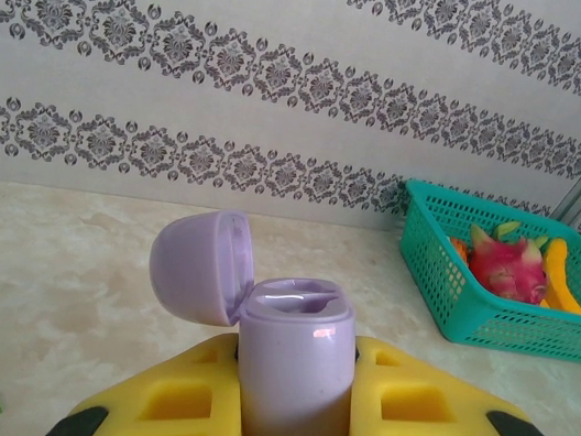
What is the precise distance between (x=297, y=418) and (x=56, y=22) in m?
0.474

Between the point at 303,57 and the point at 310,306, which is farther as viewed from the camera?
the point at 303,57

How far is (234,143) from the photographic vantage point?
0.554 meters

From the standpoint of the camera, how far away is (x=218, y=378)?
77 millimetres

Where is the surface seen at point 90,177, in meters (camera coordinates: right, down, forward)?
(-0.243, -0.049, 0.526)

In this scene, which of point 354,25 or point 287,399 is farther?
point 354,25

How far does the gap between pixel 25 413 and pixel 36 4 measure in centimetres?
36.0

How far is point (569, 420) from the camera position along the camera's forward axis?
1.663ft

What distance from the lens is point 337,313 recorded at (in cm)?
7.5

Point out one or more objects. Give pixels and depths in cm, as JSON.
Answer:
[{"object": "open-lidded purple charging case", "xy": [296, 361], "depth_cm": 7.1}, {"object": "fruit basket", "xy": [464, 311], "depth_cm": 50.5}]

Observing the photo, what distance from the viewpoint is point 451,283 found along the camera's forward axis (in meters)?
0.528

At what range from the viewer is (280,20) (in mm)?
477

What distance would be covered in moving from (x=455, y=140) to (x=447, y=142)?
0.042 ft

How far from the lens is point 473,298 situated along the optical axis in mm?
487

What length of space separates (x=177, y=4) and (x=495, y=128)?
495mm

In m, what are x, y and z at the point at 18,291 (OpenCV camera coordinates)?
(-0.244, 0.066, 0.388)

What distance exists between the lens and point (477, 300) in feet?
1.580

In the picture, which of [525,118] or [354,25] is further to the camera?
[525,118]
